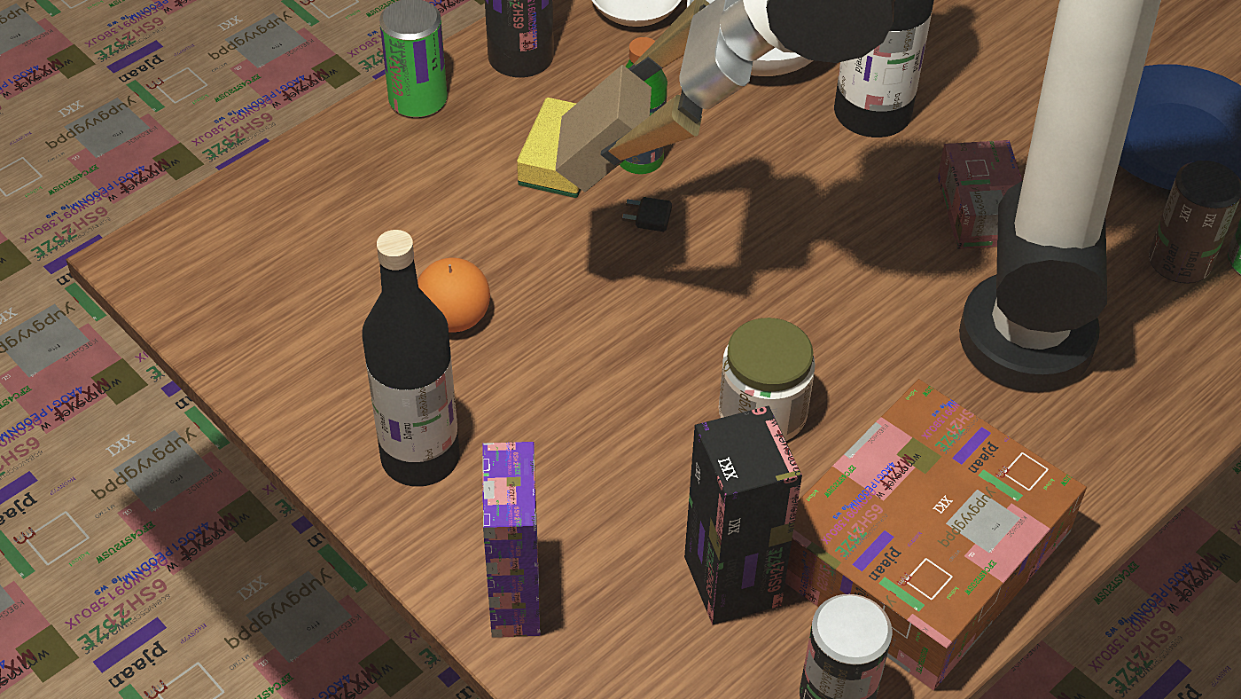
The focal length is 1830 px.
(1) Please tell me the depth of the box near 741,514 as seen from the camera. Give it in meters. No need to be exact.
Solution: Approximately 1.5 m.
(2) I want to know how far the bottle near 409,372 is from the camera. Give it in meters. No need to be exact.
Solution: Approximately 1.6 m.
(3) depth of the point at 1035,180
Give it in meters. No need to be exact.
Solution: Approximately 1.7 m.
